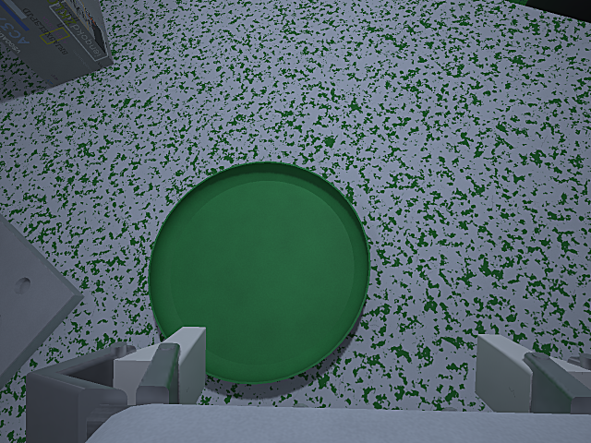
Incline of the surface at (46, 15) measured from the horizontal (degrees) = 90
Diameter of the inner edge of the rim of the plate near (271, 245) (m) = 0.14
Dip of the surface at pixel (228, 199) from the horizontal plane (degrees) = 0
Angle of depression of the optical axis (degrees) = 69
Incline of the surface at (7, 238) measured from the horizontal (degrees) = 0
